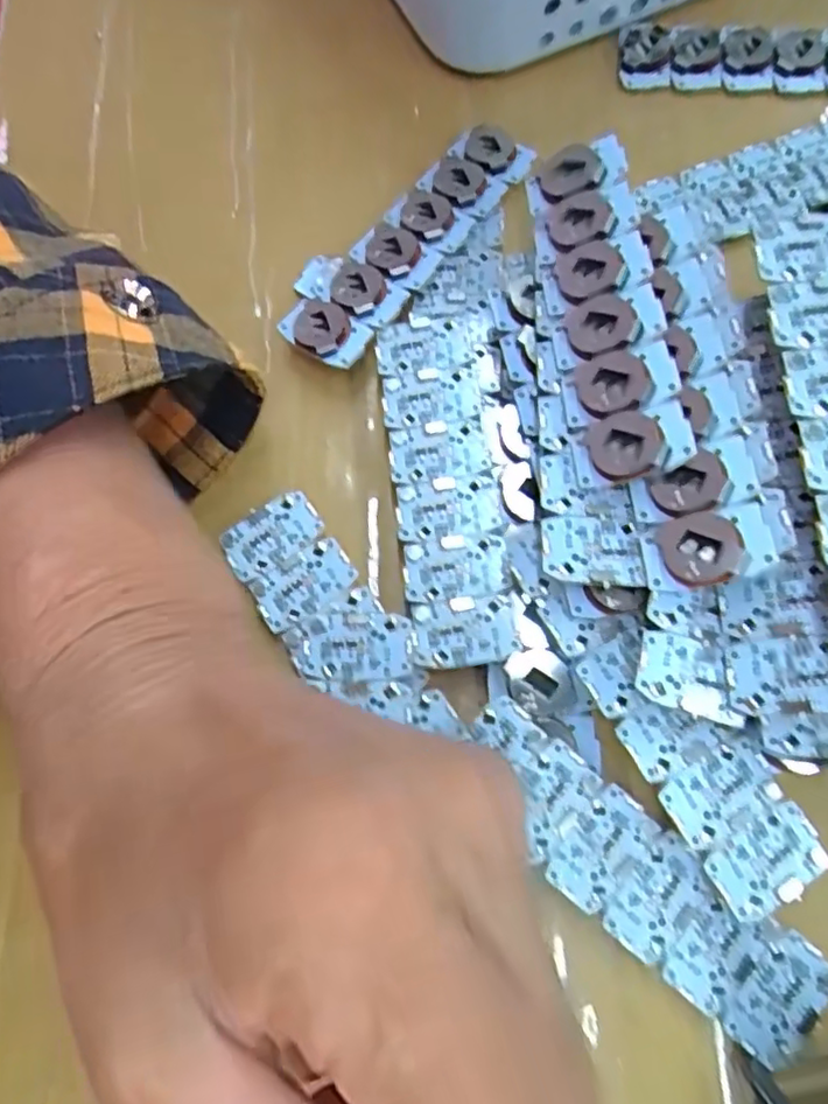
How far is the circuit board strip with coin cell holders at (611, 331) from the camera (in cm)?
20.0
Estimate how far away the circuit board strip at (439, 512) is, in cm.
21.7
